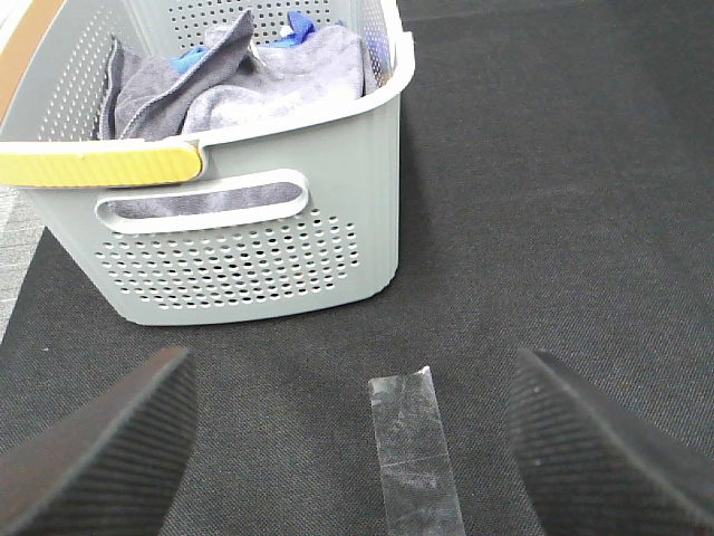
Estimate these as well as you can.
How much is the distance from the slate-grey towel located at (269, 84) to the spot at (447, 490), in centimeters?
35.5
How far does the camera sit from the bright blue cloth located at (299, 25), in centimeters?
58.1
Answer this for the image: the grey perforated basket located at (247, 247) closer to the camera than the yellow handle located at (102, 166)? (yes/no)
no
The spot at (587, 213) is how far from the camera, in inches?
18.8
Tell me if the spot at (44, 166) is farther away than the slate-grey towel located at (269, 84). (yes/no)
no
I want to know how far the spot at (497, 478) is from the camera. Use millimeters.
347
